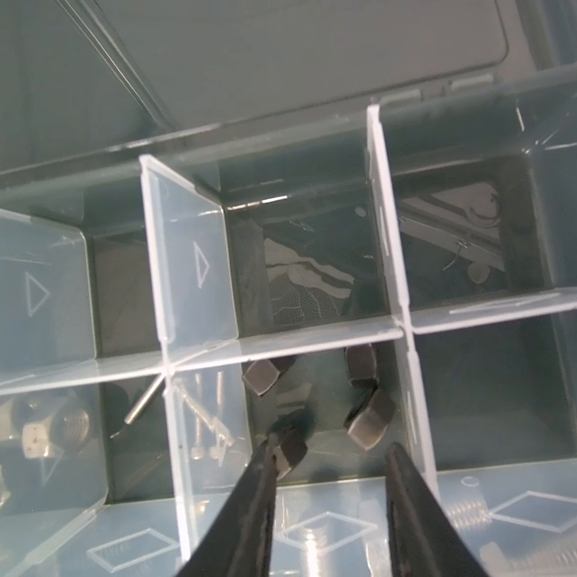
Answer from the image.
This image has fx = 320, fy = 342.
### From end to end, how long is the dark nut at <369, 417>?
2.2 cm

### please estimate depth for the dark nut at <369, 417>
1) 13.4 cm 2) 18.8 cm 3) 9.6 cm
1) 13.4 cm

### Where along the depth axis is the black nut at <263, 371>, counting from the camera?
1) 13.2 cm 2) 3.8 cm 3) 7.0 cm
1) 13.2 cm

